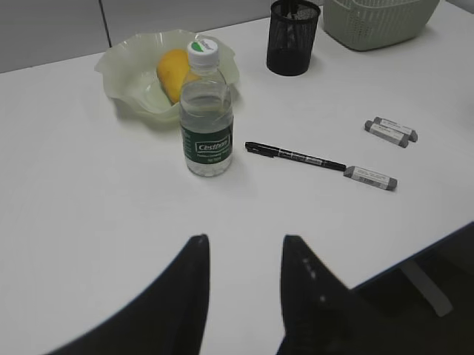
Suppose an object were set at the exact midpoint of the eraser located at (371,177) and the bottle located at (206,115). Would it show up right of the eraser in the image?

No

If someone accidentally deleted half the image and the eraser vanished, which half went, right or left?

Right

When a scanner sweeps this picture from top to bottom, does it reach the bottle located at (206,115) later than the eraser?

No

If the photo is rotated 90 degrees clockwise, which ends up farther right: the eraser or the bottle located at (206,115)?

The bottle

